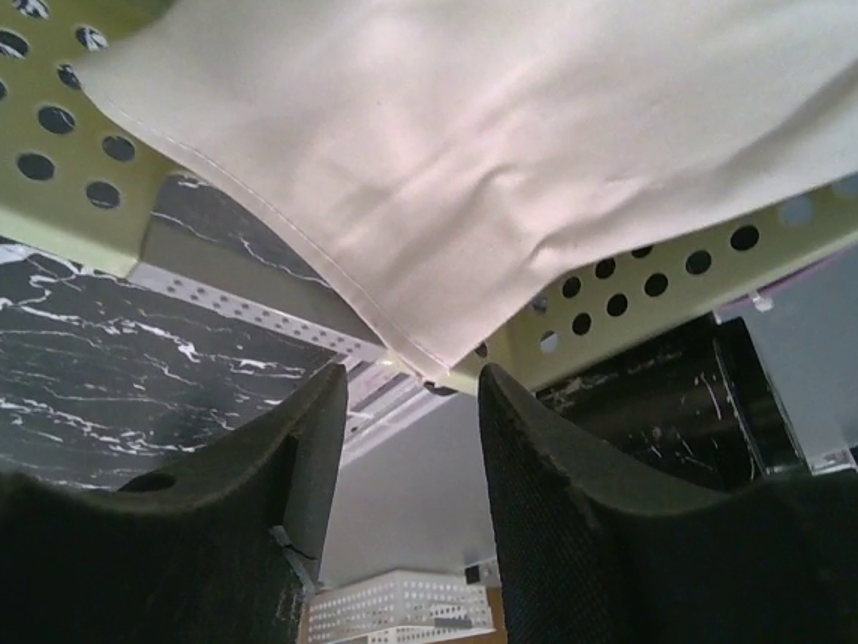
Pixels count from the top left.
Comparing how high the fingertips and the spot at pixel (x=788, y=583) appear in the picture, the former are higher.
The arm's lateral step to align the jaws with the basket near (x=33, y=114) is 3.6 inches to the left.
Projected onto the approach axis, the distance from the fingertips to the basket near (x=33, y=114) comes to 1.7 inches.
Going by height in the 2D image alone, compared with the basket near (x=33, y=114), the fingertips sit lower.
